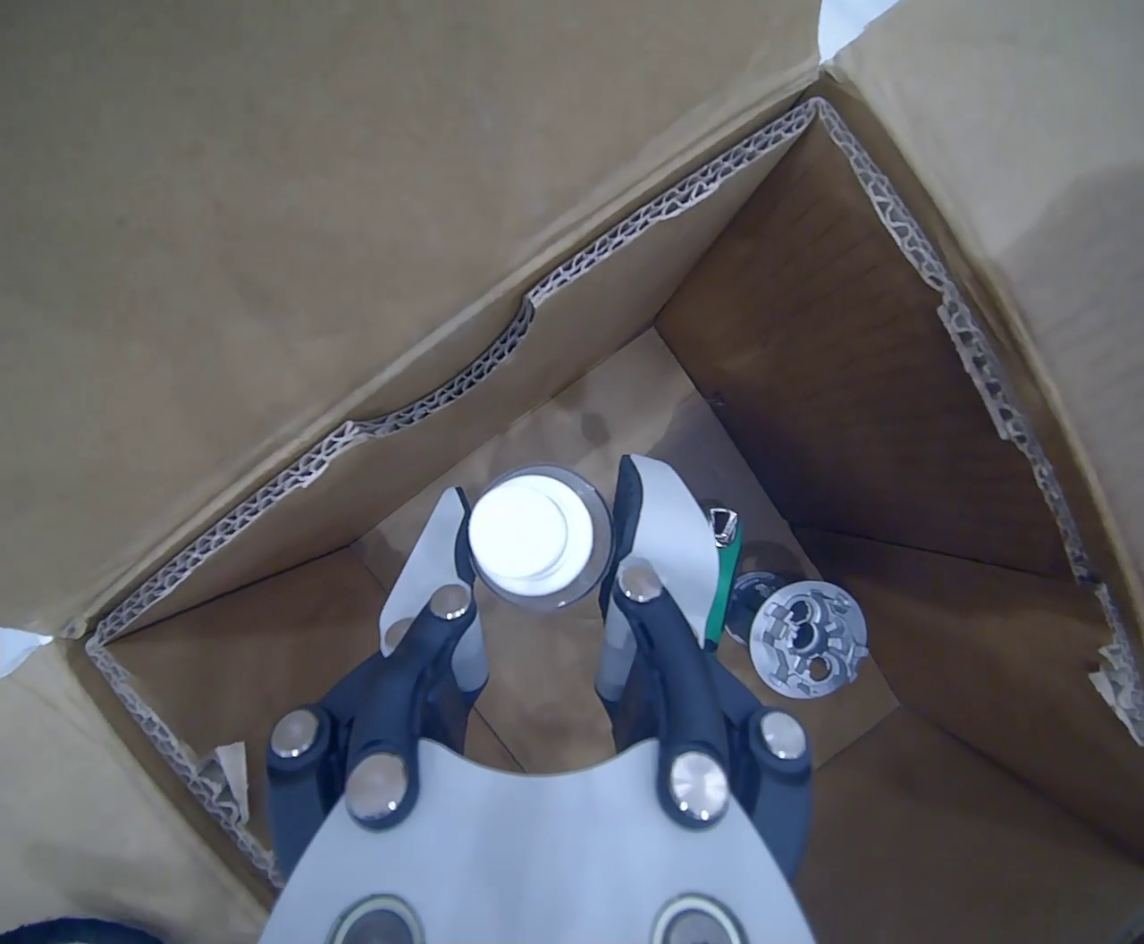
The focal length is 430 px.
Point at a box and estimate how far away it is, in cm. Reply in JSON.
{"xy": [764, 309], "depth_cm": 16.6}
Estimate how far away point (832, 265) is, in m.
0.127
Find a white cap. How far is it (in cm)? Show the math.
Location: (530, 529)
Edges: (474, 555), (590, 516)
Size in pixels = √((590 - 474)² + (555 - 516)²) = 122 px
Physical size ≈ 2.7 cm
Distance from the camera = focal length · physical size / size in pixels = 430 · 2.7 / 122 = 9.5 cm
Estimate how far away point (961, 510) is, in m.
0.141
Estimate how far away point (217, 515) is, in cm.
9.8
